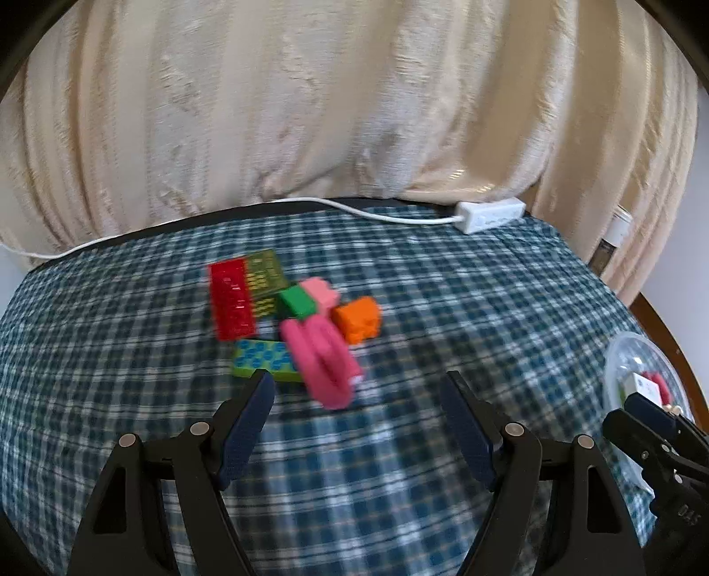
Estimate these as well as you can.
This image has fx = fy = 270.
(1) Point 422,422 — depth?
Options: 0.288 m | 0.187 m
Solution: 0.187 m
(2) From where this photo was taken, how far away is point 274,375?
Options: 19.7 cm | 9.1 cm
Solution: 19.7 cm
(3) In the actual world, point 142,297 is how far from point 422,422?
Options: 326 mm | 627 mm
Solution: 326 mm
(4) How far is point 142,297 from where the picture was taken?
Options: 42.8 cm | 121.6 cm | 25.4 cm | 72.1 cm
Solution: 25.4 cm
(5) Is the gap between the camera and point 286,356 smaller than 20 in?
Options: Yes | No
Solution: Yes
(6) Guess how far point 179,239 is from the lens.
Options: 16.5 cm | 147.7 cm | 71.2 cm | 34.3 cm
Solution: 34.3 cm
